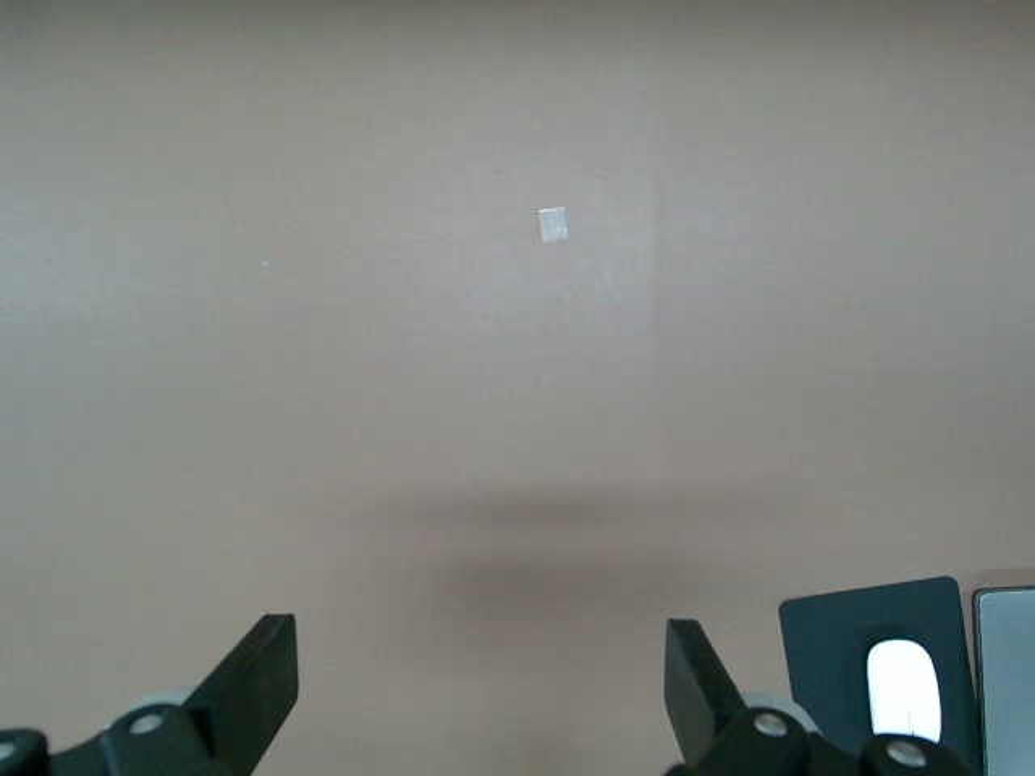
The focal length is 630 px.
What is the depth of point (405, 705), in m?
0.620
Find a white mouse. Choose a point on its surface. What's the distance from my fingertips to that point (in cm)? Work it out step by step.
Where the fingertips would meet: pixel (483, 631), depth ≈ 16.4 cm
White mouse: pixel (899, 670), depth ≈ 56.2 cm
Forward = object depth - fingertip depth = 56.2 - 16.4 = 39.8 cm
Right of the fingertips ≈ 35.2 cm
Down from the fingertips ≈ 18.7 cm
Total distance = √(forward² + right² + down²) = √(39.8² + 35.2² + 18.7²) = 56.3 cm
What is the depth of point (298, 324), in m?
0.602
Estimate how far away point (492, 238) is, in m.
0.580
